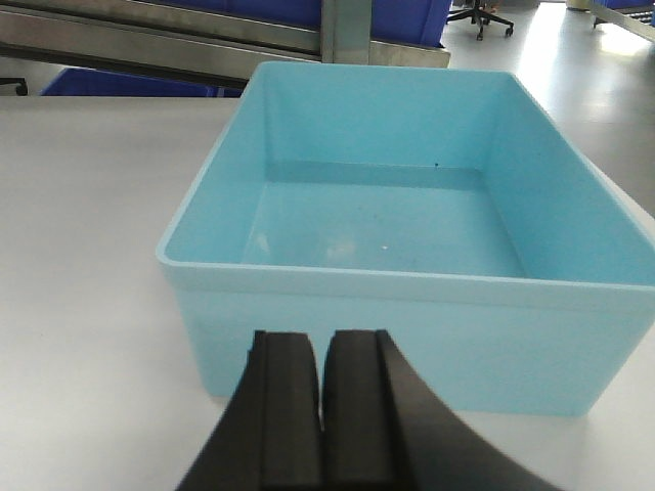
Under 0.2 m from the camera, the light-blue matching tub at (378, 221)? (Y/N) N
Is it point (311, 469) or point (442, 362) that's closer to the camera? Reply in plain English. That would be point (311, 469).
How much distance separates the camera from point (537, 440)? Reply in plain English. I'd say 0.28 m.
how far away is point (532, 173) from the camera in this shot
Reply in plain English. 0.40 m or so.
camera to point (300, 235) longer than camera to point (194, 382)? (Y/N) Y
